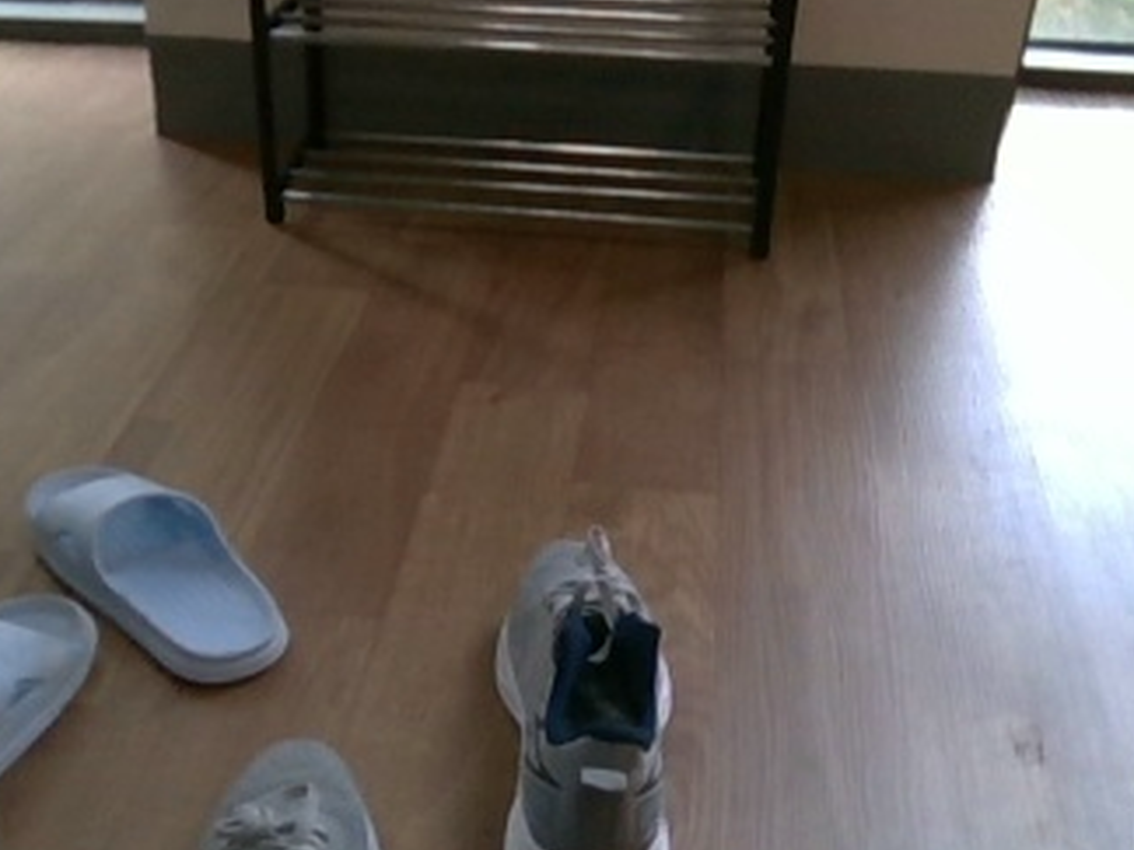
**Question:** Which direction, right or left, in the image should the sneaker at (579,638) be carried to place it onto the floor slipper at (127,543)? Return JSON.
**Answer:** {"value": "left"}

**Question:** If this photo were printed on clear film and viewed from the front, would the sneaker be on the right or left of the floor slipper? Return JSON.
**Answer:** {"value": "right"}

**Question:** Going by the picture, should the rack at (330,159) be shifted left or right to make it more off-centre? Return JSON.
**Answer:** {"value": "left"}

